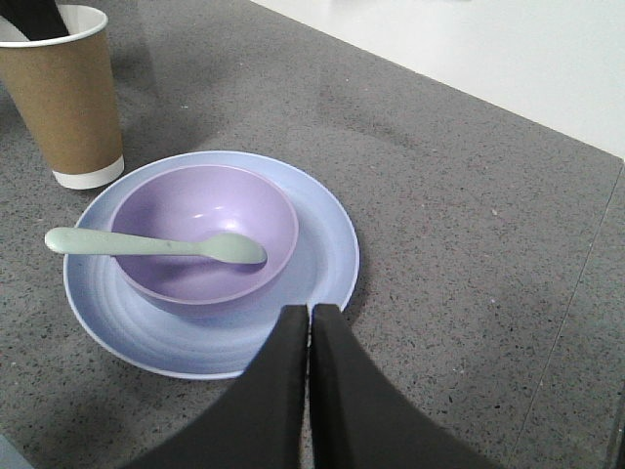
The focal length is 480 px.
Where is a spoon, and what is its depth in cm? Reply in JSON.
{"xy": [232, 248], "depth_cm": 36.7}
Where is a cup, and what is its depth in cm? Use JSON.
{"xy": [57, 78], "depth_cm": 34.2}
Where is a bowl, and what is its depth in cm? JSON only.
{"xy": [202, 200], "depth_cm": 40.7}
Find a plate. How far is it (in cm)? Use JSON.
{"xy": [213, 347], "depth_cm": 33.5}
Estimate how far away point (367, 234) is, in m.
0.432
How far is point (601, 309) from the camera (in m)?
0.403
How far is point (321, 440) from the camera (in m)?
0.087
